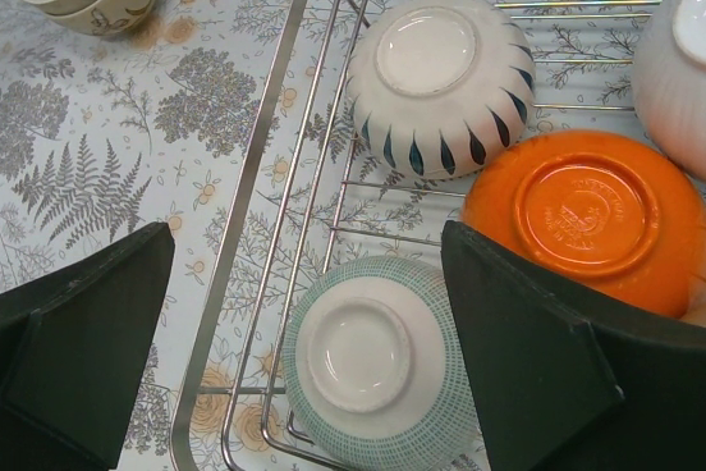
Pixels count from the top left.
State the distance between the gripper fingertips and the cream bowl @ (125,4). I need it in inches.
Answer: I'd put it at 14.0 inches.
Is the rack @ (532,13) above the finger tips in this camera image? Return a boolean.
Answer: True.
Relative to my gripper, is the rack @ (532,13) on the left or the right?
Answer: Confirmed: right.
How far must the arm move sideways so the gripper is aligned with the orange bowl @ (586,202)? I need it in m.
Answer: 0.118 metres to the right to line up with the orange bowl @ (586,202).
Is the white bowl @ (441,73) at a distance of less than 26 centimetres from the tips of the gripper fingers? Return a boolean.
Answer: True
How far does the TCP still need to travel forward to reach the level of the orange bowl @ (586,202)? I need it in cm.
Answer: That'd be 4.4 centimetres.
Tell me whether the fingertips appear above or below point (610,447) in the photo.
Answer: In the photo, the fingertips are above point (610,447).
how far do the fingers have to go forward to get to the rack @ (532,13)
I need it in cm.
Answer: Still 21.8 centimetres.
